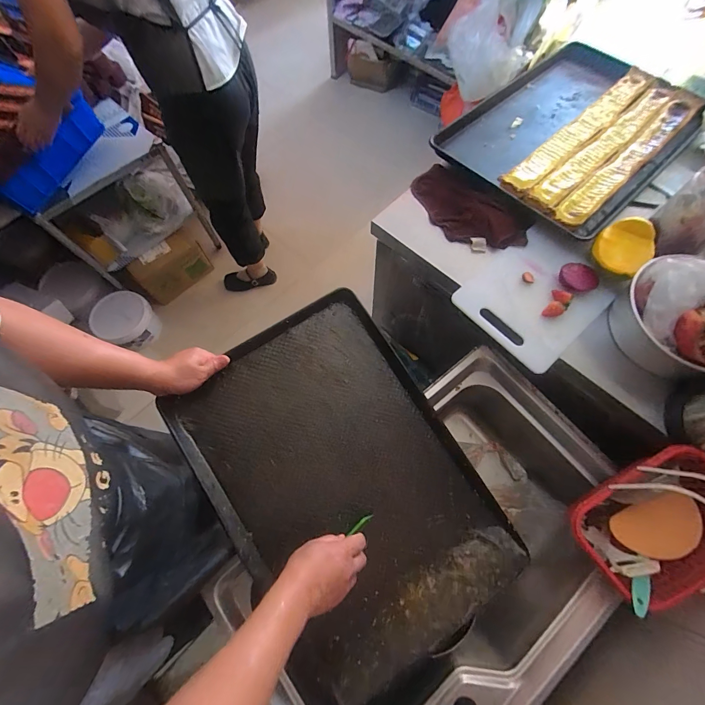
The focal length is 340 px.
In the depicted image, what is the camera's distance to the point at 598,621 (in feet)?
1.74

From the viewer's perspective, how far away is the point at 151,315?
4.790ft

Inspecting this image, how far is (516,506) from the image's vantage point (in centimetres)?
74.4

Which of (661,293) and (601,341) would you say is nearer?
(661,293)

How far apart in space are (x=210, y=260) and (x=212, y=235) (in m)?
0.12

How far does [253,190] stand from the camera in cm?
139.1

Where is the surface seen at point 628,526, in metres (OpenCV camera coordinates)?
(0.445, 0.281, 0.543)

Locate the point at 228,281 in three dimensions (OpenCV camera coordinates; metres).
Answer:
(-0.601, -0.342, 1.630)

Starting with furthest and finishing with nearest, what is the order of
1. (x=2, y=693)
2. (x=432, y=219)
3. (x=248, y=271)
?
(x=248, y=271)
(x=432, y=219)
(x=2, y=693)

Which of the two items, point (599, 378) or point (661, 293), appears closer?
point (661, 293)

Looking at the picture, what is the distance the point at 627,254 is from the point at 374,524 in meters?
0.66

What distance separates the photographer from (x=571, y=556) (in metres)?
0.67

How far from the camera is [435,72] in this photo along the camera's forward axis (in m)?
1.78

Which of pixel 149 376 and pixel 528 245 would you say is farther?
pixel 528 245

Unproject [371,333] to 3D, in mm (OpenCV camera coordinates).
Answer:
(37, -37, 662)

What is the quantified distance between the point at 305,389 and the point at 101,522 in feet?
1.26

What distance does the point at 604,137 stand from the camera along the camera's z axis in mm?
768

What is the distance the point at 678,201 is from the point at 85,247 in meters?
1.74

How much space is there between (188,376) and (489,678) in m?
0.67

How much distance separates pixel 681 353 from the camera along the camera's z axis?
1.705 ft

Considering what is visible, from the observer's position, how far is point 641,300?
0.55 m

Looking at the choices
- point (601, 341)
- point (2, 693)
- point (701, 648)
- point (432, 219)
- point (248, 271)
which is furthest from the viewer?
point (248, 271)

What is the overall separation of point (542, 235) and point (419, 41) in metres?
1.82
